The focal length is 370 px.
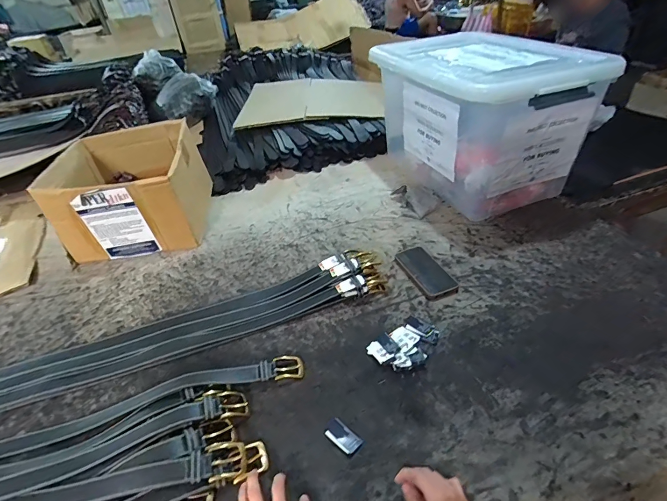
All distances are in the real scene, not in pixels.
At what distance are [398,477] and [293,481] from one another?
6.12 inches

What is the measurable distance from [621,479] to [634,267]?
1.693ft

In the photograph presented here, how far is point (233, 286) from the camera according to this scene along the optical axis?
0.90 meters

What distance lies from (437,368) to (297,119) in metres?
1.14

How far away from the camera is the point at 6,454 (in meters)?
0.60

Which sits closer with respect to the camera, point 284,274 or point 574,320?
point 574,320

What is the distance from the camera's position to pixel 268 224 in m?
1.09

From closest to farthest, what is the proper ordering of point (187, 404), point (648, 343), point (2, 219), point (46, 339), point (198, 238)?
point (187, 404)
point (648, 343)
point (46, 339)
point (198, 238)
point (2, 219)

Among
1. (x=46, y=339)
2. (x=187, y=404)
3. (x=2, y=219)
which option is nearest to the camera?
(x=187, y=404)

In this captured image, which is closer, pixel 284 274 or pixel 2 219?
pixel 284 274

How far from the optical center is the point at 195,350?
761 mm

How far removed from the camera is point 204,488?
538 millimetres

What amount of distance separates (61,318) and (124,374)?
0.892 feet

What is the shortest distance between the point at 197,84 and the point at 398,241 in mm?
1259

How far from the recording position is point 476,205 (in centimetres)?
103.4

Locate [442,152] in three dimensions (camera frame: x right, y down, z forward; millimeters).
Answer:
(307, -275, 1041)

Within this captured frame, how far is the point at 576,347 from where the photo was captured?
27.56 inches

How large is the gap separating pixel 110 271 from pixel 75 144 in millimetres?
419

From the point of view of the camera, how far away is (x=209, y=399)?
2.031 feet

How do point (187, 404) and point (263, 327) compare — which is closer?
point (187, 404)

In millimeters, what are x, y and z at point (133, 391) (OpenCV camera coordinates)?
(-375, 265, 693)

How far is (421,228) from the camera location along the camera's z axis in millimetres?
1031

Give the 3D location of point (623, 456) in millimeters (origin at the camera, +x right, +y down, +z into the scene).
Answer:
(423, 300, 540)
